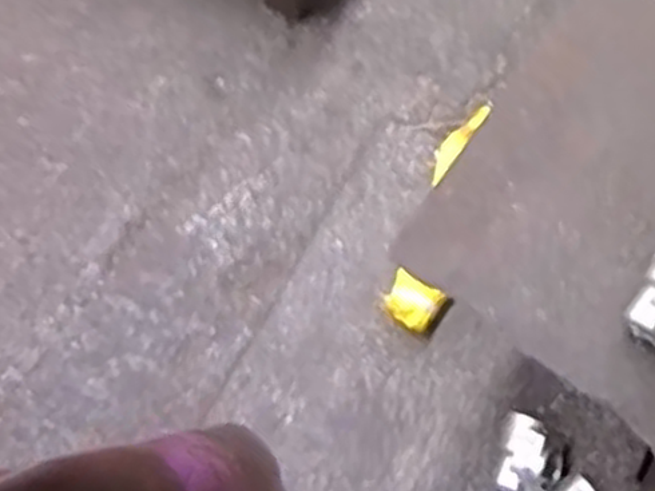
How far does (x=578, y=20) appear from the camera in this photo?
1.34m

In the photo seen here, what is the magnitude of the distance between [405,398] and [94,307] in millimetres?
575

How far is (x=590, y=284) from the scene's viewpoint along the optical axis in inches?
44.47

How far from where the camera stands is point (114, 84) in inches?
73.95

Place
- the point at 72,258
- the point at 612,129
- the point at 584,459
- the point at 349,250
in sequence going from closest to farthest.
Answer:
the point at 612,129, the point at 584,459, the point at 349,250, the point at 72,258

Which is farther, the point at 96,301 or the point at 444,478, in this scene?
the point at 96,301

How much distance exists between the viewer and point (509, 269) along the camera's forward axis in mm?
1091

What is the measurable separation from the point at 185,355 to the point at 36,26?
0.72 m

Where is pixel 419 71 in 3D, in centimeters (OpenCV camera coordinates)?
(17.2, -32.4, 180.4)

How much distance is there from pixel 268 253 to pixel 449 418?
1.507 ft

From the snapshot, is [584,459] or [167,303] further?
[167,303]

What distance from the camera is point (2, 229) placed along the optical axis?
1.74 metres

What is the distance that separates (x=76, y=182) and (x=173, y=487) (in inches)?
59.40

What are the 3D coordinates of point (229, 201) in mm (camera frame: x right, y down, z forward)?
(-169, -75, 1690)

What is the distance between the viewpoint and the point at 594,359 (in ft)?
3.52

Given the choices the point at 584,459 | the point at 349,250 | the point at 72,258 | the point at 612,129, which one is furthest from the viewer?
the point at 72,258

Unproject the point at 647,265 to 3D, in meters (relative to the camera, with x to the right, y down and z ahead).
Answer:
(0.382, 0.023, 1.118)

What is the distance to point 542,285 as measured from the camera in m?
1.14

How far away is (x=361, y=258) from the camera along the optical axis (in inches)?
59.88

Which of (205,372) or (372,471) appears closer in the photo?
(372,471)

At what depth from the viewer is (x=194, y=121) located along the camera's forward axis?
1785 mm

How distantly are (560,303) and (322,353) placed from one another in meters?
0.46

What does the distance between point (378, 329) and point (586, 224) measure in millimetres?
424
